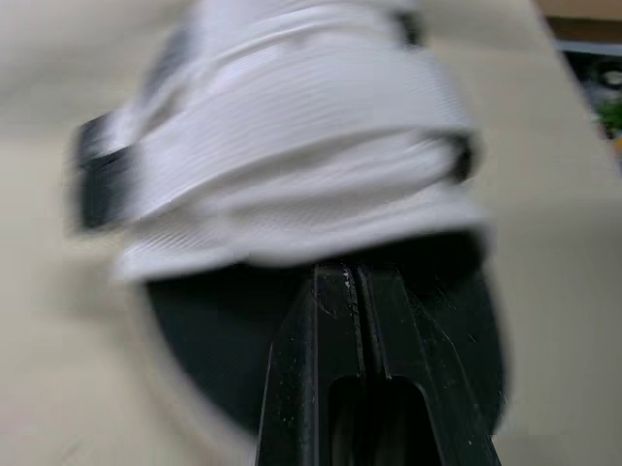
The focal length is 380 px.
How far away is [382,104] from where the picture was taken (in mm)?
82

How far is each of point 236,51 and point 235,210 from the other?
0.039m

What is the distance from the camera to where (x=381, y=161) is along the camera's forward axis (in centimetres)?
8.0

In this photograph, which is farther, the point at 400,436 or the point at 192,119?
the point at 192,119

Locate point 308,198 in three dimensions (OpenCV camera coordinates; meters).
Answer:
(-0.001, -0.007, 0.078)

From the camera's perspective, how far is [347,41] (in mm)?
87

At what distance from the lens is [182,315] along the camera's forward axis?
93 mm

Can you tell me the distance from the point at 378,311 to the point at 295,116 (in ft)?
0.146

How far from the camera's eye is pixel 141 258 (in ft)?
0.293

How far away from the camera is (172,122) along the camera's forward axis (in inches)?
3.63

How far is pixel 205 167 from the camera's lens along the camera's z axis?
84 mm

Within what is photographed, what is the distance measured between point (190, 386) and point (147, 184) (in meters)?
0.048

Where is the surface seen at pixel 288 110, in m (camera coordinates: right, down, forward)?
(-0.005, -0.027, 0.084)

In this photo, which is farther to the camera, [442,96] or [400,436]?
[442,96]

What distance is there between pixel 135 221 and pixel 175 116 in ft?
0.088

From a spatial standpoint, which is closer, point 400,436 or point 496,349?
point 400,436

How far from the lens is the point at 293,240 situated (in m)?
0.078

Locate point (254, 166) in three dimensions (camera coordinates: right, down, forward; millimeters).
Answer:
(-12, -14, 81)

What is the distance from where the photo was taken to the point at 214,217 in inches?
3.24

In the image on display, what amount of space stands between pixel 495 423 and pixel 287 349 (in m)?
0.057
